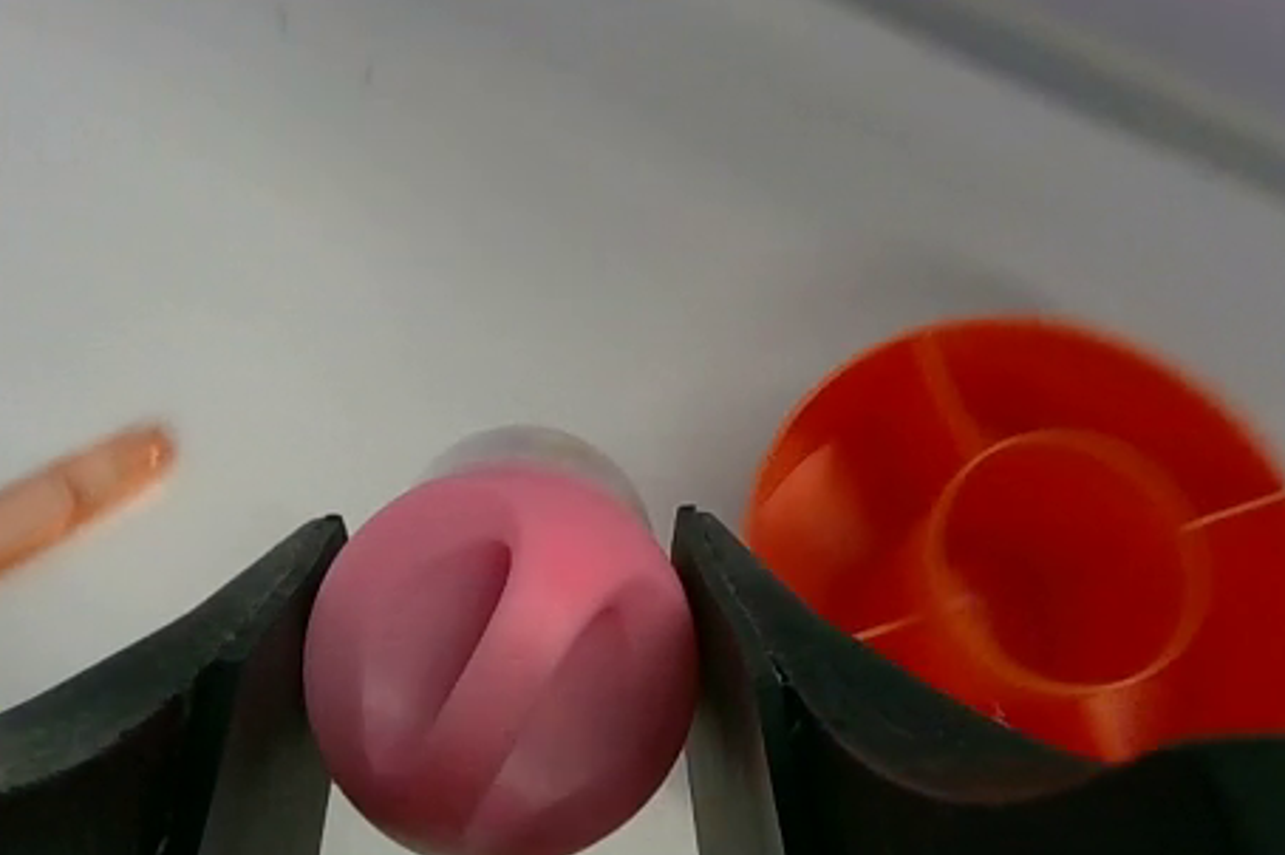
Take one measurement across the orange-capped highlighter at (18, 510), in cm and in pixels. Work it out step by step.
Physical size ≈ 2.7 cm
Opposite edges: (5, 487), (42, 551)
Size in pixels = √((42 - 5)² + (551 - 487)²) = 74 px
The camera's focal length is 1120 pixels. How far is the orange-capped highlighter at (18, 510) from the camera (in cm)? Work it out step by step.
Distance = focal length · physical size / size in pixels = 1120 · 2.7 / 74 = 40.9 cm
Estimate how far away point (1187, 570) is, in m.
0.255
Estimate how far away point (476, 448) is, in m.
0.389
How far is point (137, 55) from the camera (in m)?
0.476
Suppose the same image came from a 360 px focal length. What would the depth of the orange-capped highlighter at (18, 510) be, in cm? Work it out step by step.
Distance = focal length · physical size / size in pixels = 360 · 2.7 / 74 = 13.1 cm
